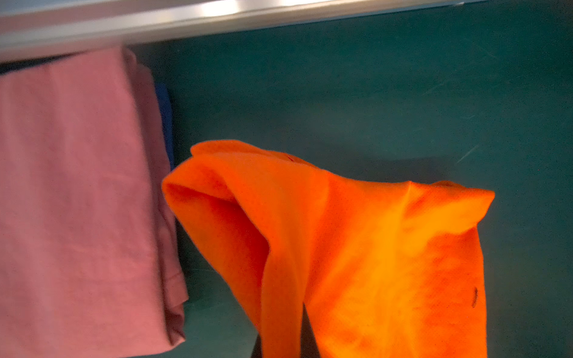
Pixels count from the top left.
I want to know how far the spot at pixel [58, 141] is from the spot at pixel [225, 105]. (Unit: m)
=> 0.126 metres
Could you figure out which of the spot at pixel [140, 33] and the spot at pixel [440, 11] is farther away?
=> the spot at pixel [440, 11]
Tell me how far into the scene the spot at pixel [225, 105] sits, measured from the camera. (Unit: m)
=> 0.205 metres
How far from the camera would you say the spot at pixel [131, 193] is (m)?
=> 0.146 metres
